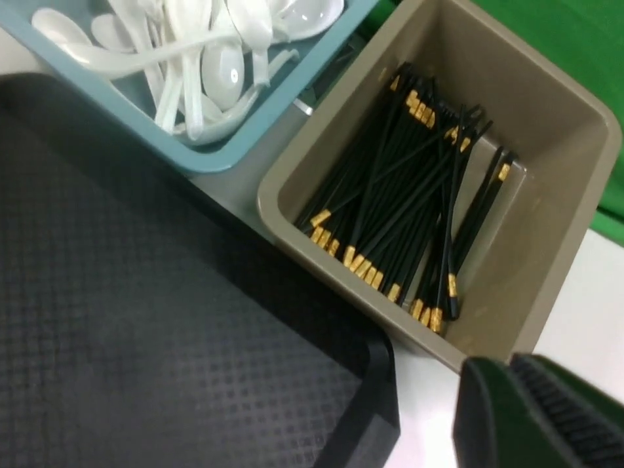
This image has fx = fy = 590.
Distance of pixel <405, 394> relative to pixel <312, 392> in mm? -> 82 millimeters
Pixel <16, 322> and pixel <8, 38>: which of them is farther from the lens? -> Pixel <8, 38> is further away.
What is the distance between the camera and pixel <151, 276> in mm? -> I'd say 457 millimeters.
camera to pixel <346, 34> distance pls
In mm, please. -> Pixel <346, 34> sits about 481 millimeters away.
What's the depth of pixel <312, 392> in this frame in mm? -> It's 462 millimeters away.
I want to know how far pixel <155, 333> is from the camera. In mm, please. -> Close to 442 millimeters.
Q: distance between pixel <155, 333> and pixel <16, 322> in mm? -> 96 millimeters or so.
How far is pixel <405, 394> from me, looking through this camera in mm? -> The camera is 490 millimeters from pixel <405, 394>.
